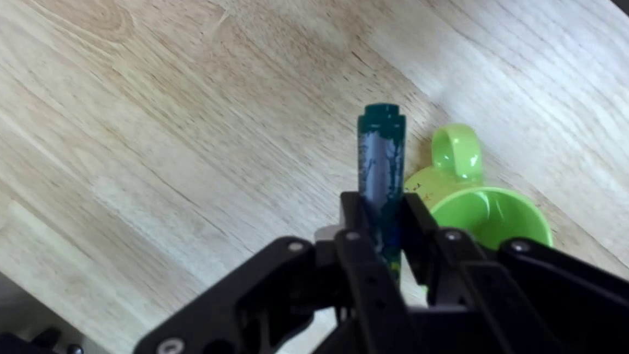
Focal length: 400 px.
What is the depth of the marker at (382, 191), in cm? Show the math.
Physical size ≈ 1.7 cm
Endpoints: (358, 191), (403, 191)
Size in the image = 403 - 358 = 45 px
Distance = focal length × physical size / size in the image = 400 × 1.7 / 45 = 15.1 cm
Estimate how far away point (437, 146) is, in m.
0.299
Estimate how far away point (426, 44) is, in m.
0.318
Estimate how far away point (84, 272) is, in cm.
37.8
